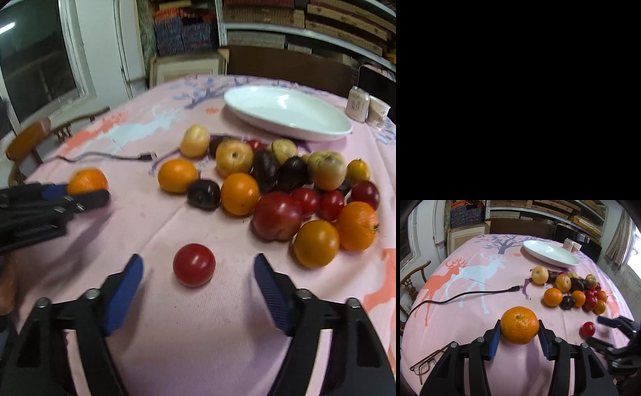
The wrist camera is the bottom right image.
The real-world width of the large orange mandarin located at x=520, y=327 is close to 0.044 meters.
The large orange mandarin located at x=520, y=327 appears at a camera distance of 0.090 meters.
